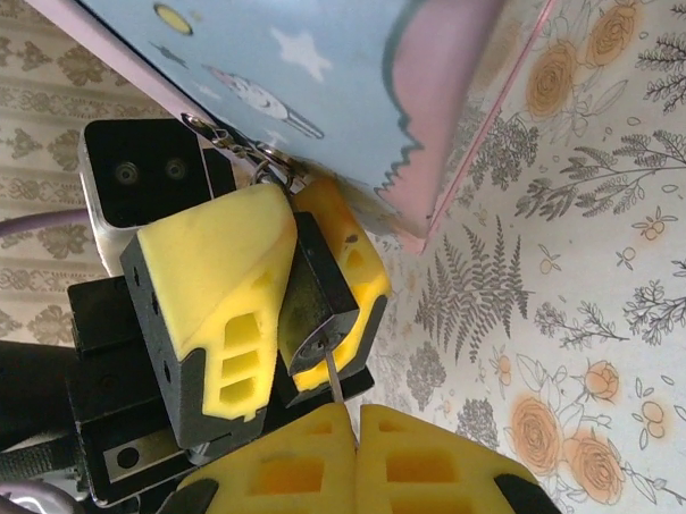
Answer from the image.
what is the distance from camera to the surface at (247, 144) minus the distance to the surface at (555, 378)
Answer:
-0.116 meters
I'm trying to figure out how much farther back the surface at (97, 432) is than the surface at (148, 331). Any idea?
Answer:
0.023 meters
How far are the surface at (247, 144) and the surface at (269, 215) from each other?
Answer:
0.023 meters
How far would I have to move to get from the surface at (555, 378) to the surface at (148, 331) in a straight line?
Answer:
0.197 meters
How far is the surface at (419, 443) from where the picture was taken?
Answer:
0.072 meters
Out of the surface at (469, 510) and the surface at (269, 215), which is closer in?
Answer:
The surface at (469, 510)
